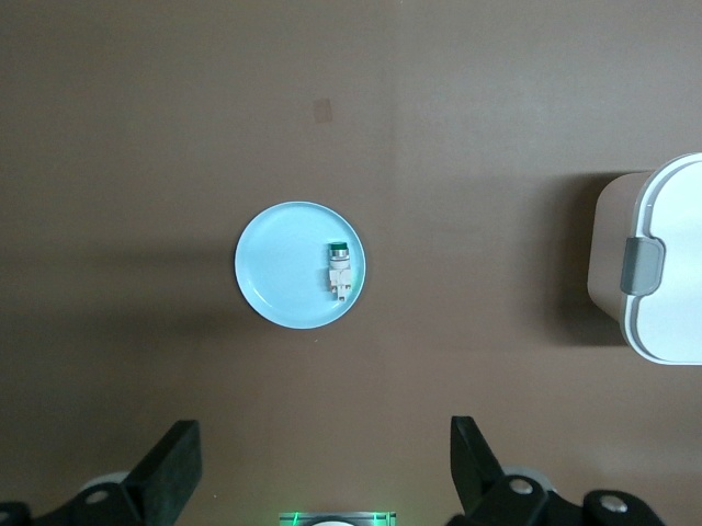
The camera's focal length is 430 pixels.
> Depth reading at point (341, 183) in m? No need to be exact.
around 0.59 m
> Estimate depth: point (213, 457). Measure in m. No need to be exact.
around 0.69 m
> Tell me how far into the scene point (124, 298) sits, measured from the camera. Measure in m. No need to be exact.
around 0.63 m
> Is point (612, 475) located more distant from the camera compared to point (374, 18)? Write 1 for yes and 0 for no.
1
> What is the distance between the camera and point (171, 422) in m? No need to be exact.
around 0.67 m
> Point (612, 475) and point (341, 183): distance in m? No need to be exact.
around 0.64 m
